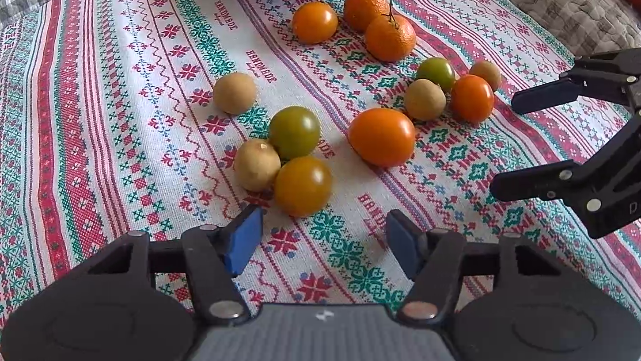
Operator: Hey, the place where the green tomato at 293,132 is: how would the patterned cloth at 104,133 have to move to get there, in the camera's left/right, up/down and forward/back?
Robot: right 5.0 inches, up 0.0 inches, back 0.2 inches
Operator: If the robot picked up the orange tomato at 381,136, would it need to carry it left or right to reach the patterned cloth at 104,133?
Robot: left
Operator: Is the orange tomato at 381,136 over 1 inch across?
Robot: yes
